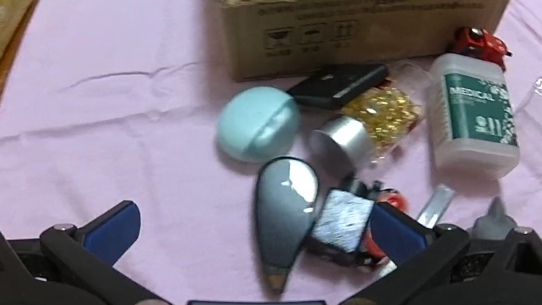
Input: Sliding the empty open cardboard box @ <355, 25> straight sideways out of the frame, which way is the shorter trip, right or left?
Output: right
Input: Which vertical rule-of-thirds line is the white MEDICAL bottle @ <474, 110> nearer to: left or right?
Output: right
